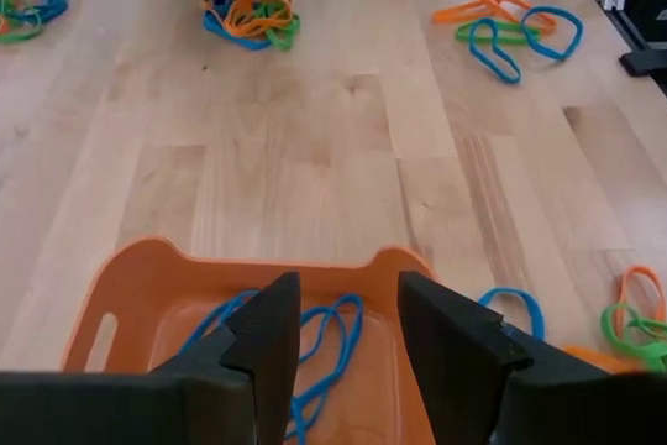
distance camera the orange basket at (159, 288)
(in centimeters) 21.0
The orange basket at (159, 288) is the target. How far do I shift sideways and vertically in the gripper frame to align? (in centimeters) left by 9.1, down by 4.7
